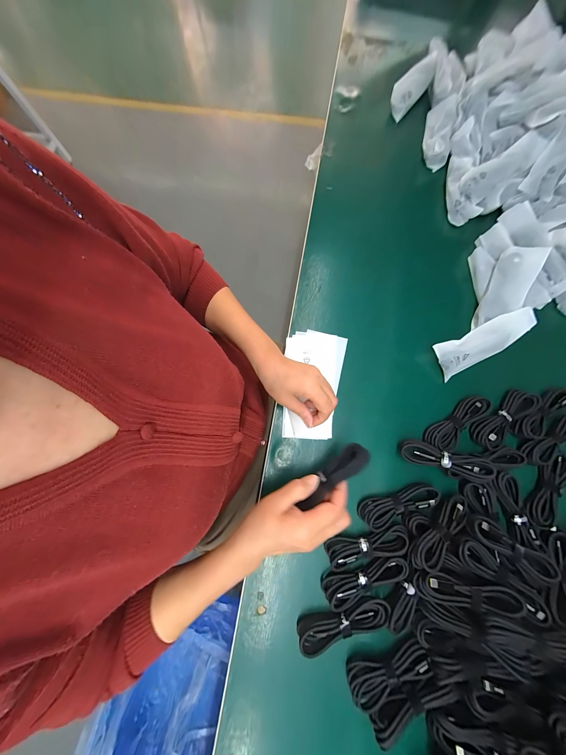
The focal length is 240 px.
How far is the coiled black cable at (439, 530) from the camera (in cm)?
30.7
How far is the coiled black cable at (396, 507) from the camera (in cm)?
32.8
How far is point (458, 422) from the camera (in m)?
0.34
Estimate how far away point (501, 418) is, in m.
0.35
